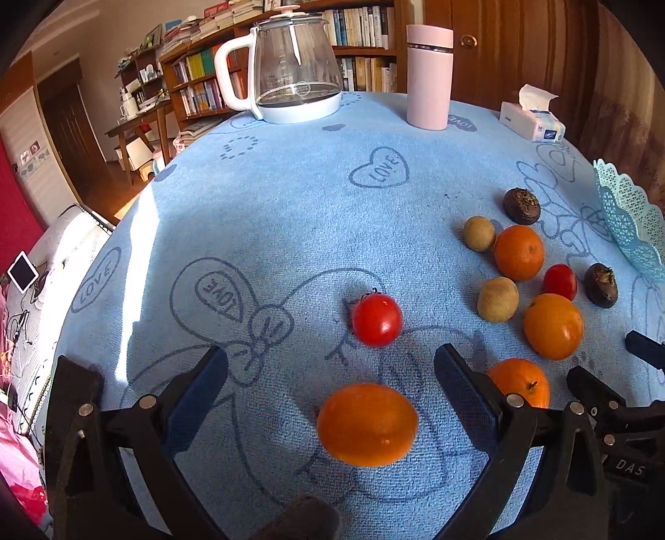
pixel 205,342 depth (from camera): 13.6cm
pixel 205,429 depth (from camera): 10.4cm
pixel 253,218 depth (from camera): 20.4cm
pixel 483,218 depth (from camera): 16.0cm
